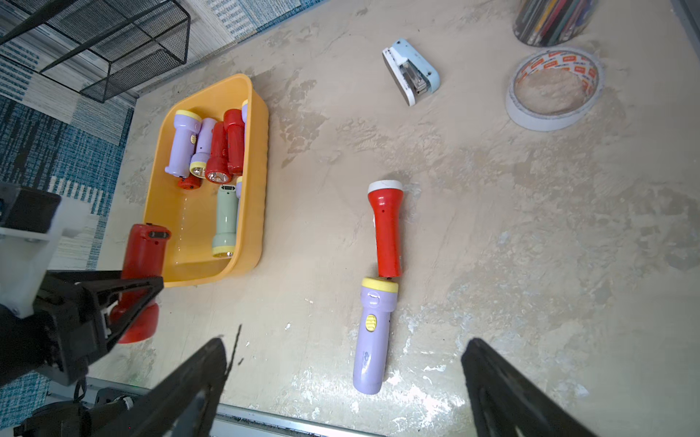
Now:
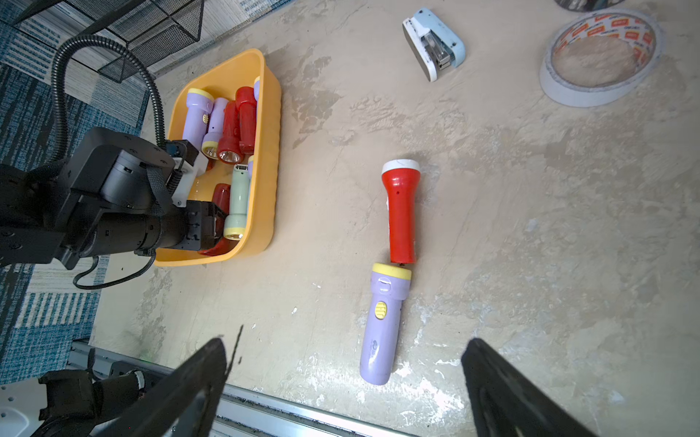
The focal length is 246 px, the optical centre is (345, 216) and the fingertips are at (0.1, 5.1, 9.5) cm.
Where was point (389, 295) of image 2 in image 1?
[378, 308]
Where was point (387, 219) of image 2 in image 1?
[373, 236]
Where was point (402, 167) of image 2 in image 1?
[386, 187]
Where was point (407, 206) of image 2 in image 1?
[392, 224]
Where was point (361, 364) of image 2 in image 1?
[354, 375]
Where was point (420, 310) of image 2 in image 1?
[407, 320]
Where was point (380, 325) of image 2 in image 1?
[371, 337]
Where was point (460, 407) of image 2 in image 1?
[447, 410]
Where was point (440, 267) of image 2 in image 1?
[424, 279]
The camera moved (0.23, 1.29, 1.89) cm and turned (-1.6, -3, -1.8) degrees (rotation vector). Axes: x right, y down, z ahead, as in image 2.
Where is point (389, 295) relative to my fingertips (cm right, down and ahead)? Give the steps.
Same point in image 1: (378, 308)
Lens distortion: small
With the camera's turn undone = (378, 308) rotated by (1.6, 3, 1.8) degrees = (388, 302)
Shift in y = 302 - 295 = 7 px, too small to triangulate
Estimated depth ≈ 27.3 cm
Right of the camera ≈ 4.8 cm
Down from the camera ≈ 8.2 cm
Offset = (right, down, depth) - fingertips = (4.8, 8.2, 27.3) - (0.1, 5.1, 9.5) = (4.7, 3.1, 17.8) cm
Between the fingers? no
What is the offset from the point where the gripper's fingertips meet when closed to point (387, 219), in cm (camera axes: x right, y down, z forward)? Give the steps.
Same point in image 1: (373, 236)
Lens distortion: small, but non-square pixels can throw off triangulation
Estimated depth ≈ 33.7 cm
Right of the camera ≈ 5.6 cm
Down from the camera ≈ 0.4 cm
Offset = (right, down, depth) - fingertips = (5.6, 0.4, 33.7) - (0.1, 5.1, 9.5) = (5.5, -4.7, 24.2) cm
Between the fingers? no
